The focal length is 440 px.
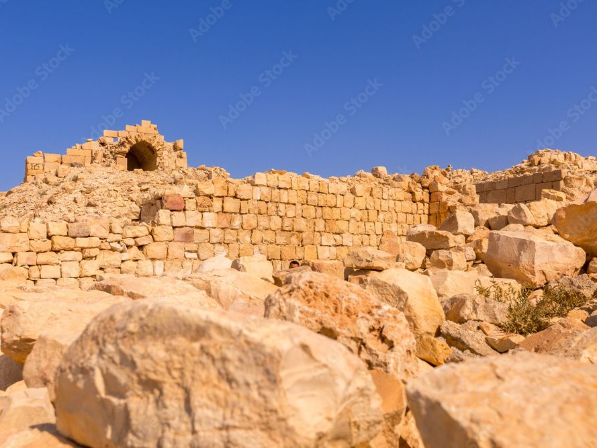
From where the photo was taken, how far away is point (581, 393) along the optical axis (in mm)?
1362

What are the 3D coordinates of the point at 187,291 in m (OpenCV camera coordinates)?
(-0.89, 0.54, 3.52)

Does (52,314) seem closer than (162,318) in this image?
No

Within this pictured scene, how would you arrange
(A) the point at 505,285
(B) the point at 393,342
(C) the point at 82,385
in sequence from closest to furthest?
(C) the point at 82,385
(B) the point at 393,342
(A) the point at 505,285

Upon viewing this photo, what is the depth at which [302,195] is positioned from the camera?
33.2 feet

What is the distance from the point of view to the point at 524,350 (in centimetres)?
315

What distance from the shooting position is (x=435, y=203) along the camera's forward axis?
40.2 ft

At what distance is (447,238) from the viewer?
675cm

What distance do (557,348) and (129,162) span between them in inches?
897

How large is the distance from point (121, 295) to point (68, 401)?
1827 millimetres

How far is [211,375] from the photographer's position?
1.40 metres

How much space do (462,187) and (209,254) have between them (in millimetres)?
7918

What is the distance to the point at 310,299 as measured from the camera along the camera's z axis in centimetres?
252

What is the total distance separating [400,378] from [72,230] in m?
6.88

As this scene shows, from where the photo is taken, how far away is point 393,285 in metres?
3.65

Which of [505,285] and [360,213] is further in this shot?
[360,213]

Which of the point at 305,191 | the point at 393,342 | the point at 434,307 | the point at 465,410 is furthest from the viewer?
the point at 305,191

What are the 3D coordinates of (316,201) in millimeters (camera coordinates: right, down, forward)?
(423, -533, 10306)

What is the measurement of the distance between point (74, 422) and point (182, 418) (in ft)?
1.95

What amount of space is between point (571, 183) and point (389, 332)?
1211cm

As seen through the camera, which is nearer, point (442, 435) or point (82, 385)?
point (442, 435)

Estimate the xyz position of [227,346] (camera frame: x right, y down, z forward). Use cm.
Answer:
(-23, 40, 142)

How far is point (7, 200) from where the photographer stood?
15118 mm
